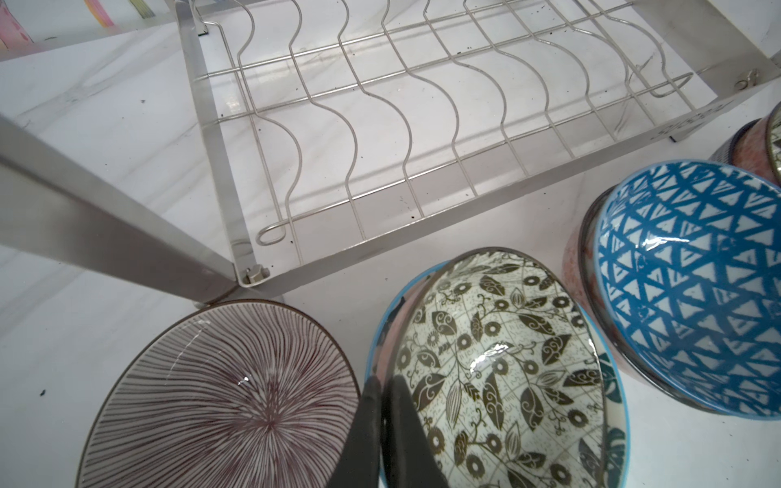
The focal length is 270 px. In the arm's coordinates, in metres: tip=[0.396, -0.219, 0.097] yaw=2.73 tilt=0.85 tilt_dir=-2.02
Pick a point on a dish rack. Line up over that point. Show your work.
Dish rack: at (337, 90)
Spot straight below the gripper: (378, 377)
Gap right in the image: about -0.036 m
Gap up in the image: about 0.207 m
Image right, in the arm's axes = (cos(yaw), sin(yaw)) = (cos(2.73), sin(2.73)) = (-0.916, 0.400)
Image up, in the arm's axes = (-sin(yaw), cos(yaw)) = (-0.400, -0.916)
Move = gap right * image right + gap up * image up = -0.036 * (-0.916, 0.400) + 0.207 * (-0.400, -0.916) = (-0.050, -0.204) m
New position = tip + move = (0.396, -0.219) + (-0.050, -0.204) = (0.346, -0.423) m
Length of the move = sqrt((-0.050)^2 + (-0.204)^2) = 0.210 m
Lined up before moving (within 0.02 m)? 0.210 >= 0.02, so no
